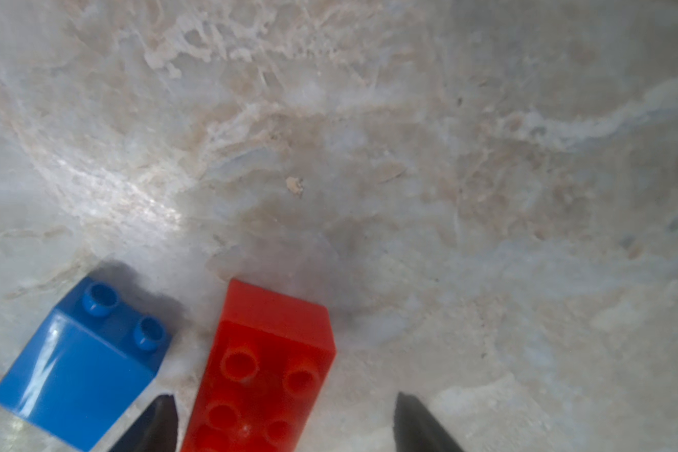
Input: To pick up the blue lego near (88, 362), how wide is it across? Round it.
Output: Around 3 cm
